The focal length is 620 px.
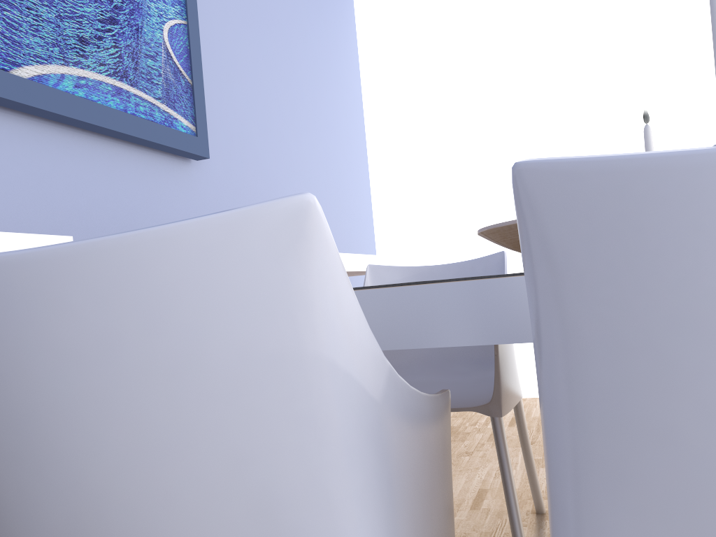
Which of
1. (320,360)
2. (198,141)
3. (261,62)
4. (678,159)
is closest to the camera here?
(678,159)

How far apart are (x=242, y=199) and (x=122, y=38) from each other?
80cm

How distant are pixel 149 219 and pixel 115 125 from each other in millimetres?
315

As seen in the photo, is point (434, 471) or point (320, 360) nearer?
point (320, 360)

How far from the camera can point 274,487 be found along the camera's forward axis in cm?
46

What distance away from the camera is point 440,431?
0.70m

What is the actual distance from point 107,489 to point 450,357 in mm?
1487

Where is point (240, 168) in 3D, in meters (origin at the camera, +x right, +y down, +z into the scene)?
(-0.45, -0.38, 2.39)

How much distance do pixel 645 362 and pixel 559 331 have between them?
0.06 meters

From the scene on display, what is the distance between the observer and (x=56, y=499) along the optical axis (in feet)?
1.58

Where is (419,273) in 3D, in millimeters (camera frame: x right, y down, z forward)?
(197, 17, 1976)

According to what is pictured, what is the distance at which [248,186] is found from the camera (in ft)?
8.01

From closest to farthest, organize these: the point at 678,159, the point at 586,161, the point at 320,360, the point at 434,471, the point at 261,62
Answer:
the point at 678,159 → the point at 586,161 → the point at 320,360 → the point at 434,471 → the point at 261,62

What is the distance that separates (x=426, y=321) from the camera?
65 cm

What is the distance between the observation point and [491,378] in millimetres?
1758

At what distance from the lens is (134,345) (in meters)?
0.44

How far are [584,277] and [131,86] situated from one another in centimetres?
164

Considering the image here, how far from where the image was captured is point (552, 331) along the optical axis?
0.40m

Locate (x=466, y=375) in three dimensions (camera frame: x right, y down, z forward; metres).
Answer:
(0.32, 0.31, 1.81)

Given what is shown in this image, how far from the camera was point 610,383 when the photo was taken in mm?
373

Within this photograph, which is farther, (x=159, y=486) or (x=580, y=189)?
(x=159, y=486)

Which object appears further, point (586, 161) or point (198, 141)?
point (198, 141)

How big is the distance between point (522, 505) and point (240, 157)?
159 centimetres
